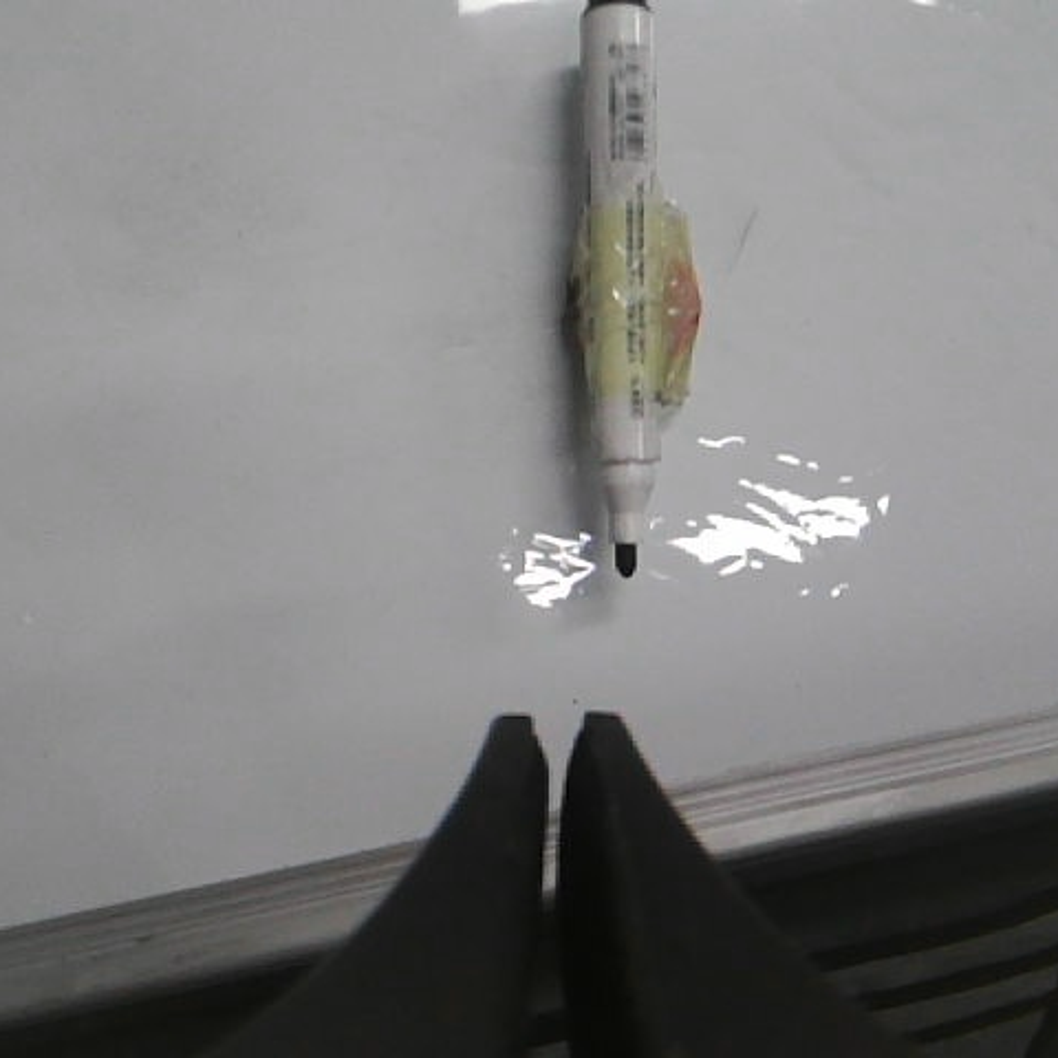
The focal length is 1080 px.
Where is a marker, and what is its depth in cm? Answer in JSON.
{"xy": [635, 281], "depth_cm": 23.1}
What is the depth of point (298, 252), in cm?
25.1
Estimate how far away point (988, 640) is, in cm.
26.7
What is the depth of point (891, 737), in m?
0.264
